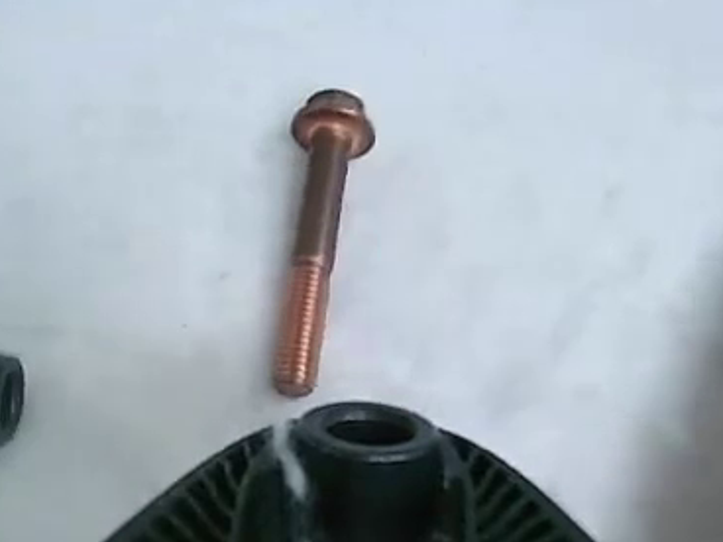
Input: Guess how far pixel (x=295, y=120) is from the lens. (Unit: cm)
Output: 22.6 cm.
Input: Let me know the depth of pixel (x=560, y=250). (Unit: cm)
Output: 22.5 cm.
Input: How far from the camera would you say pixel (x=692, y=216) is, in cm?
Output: 23.5 cm.
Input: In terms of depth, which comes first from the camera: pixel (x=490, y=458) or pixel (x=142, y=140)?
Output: Pixel (x=490, y=458).
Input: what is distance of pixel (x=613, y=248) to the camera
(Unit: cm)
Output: 22.7 cm.
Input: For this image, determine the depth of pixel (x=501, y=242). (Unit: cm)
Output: 22.4 cm.
